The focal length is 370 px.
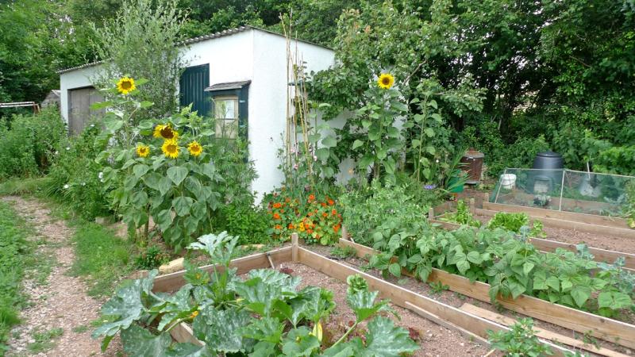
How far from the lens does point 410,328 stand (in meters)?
2.30

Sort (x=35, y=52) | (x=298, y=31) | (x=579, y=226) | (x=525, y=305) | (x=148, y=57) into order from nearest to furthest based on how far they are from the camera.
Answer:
1. (x=525, y=305)
2. (x=579, y=226)
3. (x=148, y=57)
4. (x=298, y=31)
5. (x=35, y=52)

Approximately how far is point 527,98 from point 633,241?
5.71m

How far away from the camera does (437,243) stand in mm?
2967

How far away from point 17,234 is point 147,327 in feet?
9.61

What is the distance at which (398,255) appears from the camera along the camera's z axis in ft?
10.6

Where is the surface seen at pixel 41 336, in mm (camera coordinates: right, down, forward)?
(-1866, 1071, 2492)

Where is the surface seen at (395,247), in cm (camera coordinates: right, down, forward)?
(64, 56, 300)

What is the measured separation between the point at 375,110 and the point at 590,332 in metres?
3.57

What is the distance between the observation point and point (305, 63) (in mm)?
5402

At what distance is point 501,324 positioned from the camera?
237 centimetres

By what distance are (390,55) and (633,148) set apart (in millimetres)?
4053

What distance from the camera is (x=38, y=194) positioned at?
6.44 m

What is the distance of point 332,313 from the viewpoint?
2.64 metres

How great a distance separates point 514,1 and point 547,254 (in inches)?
240

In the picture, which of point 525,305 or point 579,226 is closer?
point 525,305

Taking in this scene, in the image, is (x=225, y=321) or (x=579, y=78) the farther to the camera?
(x=579, y=78)

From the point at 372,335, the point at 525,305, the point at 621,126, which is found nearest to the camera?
the point at 372,335

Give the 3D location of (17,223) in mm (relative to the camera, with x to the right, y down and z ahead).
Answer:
(-3940, 590, 4844)

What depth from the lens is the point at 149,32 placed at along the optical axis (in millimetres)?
5270

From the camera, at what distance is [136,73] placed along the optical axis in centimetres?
534

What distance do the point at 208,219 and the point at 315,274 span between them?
1.29 meters

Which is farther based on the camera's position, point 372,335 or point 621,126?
point 621,126
